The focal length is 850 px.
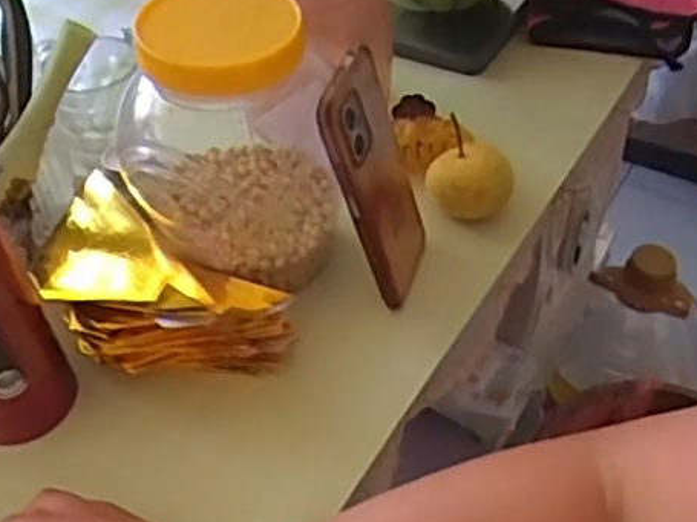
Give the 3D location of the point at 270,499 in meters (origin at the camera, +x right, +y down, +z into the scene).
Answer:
(-0.049, 0.148, 0.530)

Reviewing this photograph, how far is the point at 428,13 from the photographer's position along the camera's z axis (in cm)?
80.0

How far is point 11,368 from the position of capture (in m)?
0.47

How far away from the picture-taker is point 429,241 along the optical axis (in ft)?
2.02

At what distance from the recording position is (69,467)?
52.1 cm

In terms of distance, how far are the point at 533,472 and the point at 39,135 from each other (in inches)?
14.83

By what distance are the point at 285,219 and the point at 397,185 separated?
0.264 ft

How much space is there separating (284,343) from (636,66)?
440mm

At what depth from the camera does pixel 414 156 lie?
0.65 meters

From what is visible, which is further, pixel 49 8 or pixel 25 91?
pixel 49 8

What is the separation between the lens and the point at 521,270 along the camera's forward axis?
649 millimetres

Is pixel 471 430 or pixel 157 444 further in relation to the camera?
pixel 471 430

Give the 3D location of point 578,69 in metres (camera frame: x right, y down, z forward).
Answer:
(0.206, -0.172, 0.765)

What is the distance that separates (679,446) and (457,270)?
247 millimetres

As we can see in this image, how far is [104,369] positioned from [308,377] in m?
0.13

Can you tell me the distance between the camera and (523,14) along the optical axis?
787mm

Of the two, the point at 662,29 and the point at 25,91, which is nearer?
the point at 25,91

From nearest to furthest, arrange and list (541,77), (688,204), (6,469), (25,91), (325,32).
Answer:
(6,469) < (25,91) < (325,32) < (541,77) < (688,204)

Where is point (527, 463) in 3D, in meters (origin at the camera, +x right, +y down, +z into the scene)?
(0.087, 0.098, 0.418)

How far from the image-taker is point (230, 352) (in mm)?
525

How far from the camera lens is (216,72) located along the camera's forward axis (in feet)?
1.49

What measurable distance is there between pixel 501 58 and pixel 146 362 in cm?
42.9

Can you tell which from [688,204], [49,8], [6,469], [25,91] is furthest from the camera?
[688,204]
